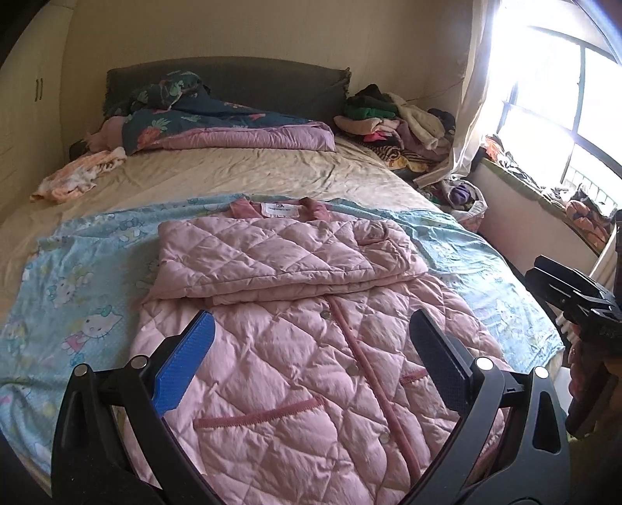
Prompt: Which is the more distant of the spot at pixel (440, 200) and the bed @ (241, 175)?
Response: spot at pixel (440, 200)

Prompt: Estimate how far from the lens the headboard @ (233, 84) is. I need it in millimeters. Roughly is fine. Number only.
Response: 1512

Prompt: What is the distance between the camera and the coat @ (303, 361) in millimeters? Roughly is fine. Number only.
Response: 271

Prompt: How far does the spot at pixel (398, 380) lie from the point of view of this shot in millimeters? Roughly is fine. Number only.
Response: 259

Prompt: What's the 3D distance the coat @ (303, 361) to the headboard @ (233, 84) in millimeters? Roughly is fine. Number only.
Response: 1996

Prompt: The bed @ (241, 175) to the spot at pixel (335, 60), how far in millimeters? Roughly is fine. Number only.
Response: 1835

